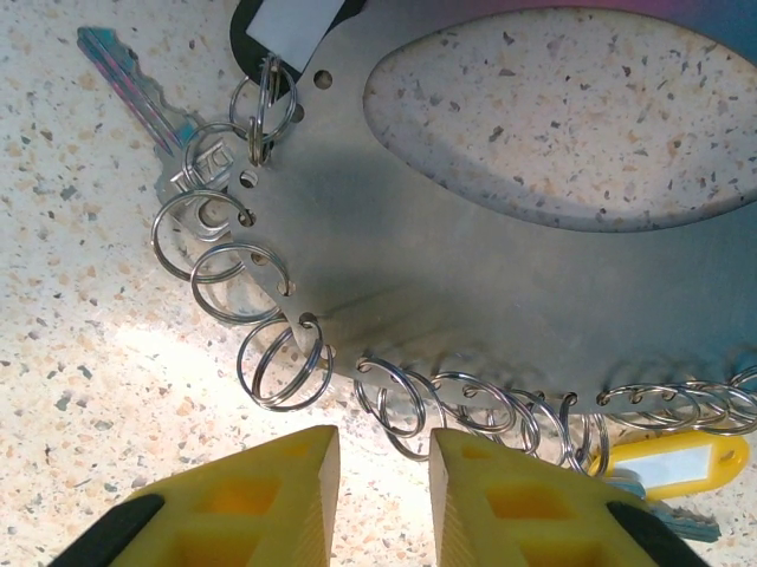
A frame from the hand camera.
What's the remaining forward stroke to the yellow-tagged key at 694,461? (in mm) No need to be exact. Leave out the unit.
33

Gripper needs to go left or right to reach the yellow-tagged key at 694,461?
right

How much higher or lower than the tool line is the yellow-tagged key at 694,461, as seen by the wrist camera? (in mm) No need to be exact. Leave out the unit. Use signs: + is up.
-38

